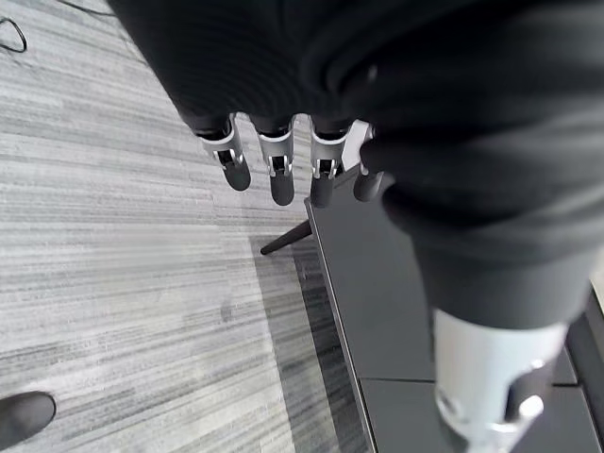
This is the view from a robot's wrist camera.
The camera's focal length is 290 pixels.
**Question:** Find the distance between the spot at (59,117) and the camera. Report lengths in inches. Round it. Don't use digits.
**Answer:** twenty-two inches

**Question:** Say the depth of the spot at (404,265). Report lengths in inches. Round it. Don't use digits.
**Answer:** nineteen inches

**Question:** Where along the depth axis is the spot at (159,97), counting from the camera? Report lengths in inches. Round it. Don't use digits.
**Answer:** twenty-eight inches

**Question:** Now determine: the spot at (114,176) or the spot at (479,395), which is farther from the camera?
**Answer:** the spot at (114,176)

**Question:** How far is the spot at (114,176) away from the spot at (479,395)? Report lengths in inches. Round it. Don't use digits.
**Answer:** twenty-eight inches

